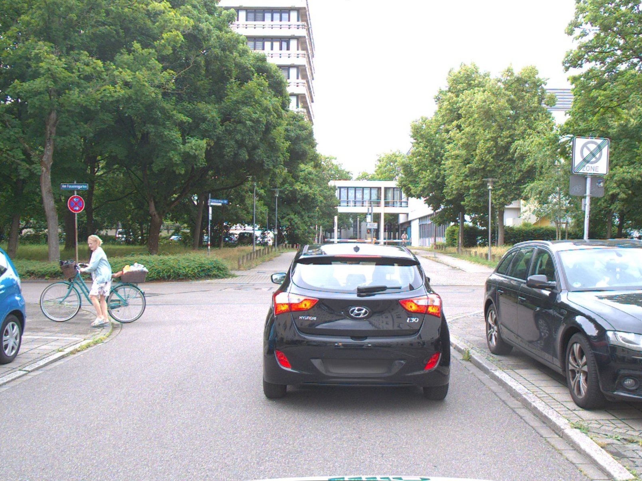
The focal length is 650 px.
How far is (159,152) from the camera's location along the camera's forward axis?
27954 millimetres

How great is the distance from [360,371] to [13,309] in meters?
4.95

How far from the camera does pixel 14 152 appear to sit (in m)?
24.0

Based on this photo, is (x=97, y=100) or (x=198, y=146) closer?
(x=97, y=100)

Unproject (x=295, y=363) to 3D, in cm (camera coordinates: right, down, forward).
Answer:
(-22, 102, 564)

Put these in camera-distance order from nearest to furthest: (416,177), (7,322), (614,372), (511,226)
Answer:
(614,372) < (7,322) < (416,177) < (511,226)

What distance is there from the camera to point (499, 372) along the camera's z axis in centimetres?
721

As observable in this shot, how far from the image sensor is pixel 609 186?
130 ft

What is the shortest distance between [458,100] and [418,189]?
23.0ft

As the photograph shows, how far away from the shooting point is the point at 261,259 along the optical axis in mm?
35977

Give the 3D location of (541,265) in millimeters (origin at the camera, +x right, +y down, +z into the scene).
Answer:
(2496, 266, 7259)

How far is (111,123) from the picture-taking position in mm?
27368

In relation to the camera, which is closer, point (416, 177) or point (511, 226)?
point (416, 177)

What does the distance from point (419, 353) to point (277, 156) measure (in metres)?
25.2

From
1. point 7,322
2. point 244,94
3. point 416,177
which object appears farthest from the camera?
point 416,177

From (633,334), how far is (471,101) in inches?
1666

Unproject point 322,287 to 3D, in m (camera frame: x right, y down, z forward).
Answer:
(0.02, 0.48, 7.01)

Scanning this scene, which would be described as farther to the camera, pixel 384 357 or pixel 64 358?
pixel 64 358

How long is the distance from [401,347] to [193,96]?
82.6ft

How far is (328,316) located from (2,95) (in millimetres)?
26454

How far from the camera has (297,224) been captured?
56.1m

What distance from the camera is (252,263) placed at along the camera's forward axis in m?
32.1

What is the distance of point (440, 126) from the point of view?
163ft
